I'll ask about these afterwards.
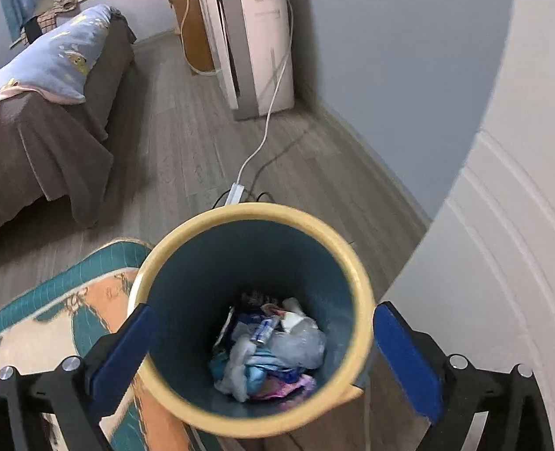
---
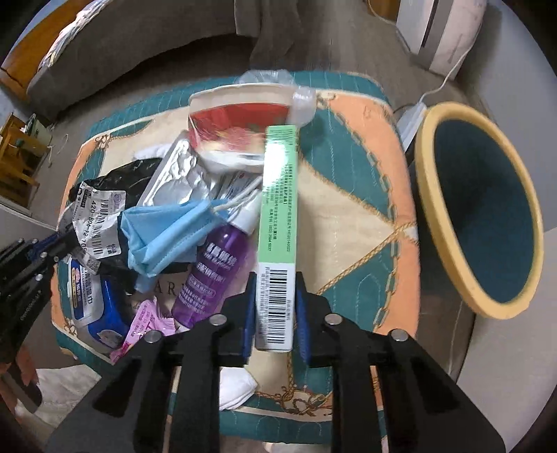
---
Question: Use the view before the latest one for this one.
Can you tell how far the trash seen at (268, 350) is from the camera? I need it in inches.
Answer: 14.8 in.

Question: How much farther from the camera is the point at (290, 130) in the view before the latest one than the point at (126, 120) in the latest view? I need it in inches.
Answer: 25.1 in.

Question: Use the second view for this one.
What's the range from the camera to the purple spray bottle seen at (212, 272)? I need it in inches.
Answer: 6.0 in.

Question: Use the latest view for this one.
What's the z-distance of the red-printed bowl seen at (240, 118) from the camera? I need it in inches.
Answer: 6.3 in.

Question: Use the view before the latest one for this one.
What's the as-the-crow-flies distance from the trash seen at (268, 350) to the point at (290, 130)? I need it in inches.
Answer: 28.3 in.

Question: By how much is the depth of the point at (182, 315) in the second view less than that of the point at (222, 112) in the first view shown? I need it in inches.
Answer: 33.4 in.

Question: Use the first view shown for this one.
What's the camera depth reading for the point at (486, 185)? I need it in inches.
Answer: 7.6 in.

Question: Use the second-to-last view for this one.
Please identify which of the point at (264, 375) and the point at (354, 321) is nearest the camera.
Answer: The point at (354, 321).

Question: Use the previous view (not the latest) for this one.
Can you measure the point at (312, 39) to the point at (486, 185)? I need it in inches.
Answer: 30.2 in.

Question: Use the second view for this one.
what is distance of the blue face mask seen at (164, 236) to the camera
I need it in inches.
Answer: 5.5 in.

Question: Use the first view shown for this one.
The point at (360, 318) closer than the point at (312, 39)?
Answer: Yes.

